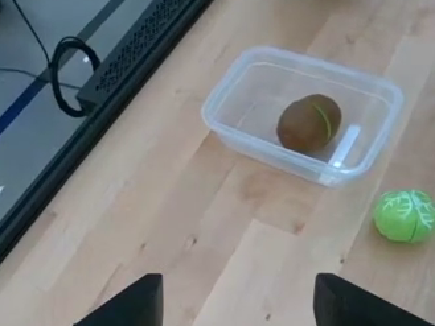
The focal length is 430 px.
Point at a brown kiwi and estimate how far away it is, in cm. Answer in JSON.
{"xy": [308, 123], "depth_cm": 40.4}
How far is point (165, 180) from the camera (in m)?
0.453
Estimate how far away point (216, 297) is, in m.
0.384
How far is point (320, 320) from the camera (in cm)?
10.2
